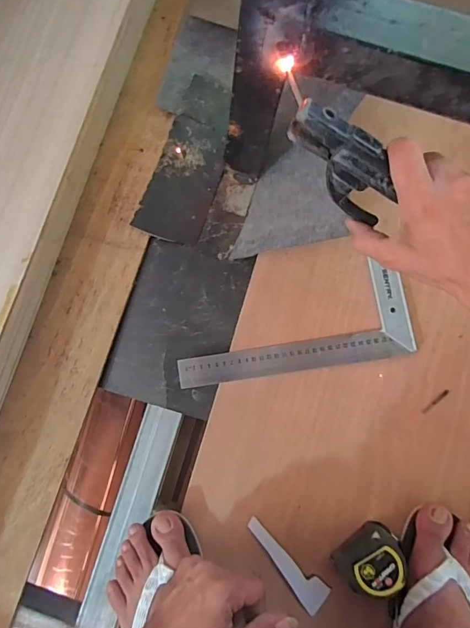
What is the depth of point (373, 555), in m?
0.455
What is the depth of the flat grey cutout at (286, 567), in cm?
49.1
